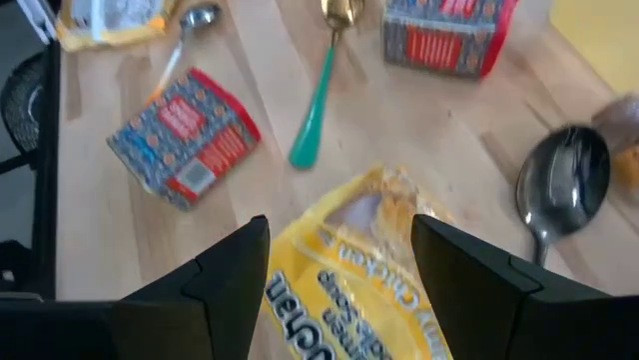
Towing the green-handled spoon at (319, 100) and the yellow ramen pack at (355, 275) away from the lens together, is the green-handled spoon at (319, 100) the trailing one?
no
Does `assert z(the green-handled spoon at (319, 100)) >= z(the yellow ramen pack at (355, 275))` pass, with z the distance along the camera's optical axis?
yes
